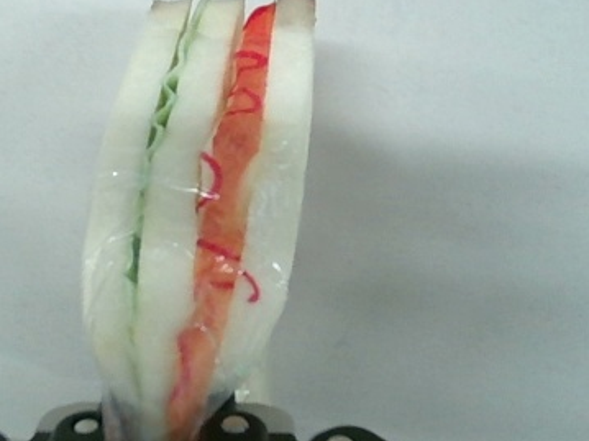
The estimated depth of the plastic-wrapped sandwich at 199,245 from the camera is 0.132 m.
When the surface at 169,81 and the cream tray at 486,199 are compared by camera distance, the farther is the cream tray at 486,199.
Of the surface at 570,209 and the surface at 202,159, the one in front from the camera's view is the surface at 202,159.
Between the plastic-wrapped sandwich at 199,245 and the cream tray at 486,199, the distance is 0.158 m.
